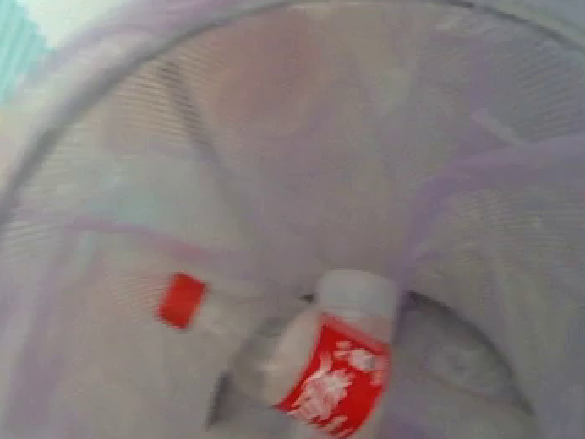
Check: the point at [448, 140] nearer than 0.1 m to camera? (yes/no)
No
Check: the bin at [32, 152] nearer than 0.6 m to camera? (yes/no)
Yes
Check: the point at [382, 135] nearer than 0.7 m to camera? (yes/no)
Yes
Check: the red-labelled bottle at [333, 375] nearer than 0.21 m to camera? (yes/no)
No
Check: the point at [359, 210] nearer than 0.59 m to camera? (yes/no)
Yes
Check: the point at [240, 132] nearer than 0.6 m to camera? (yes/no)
Yes
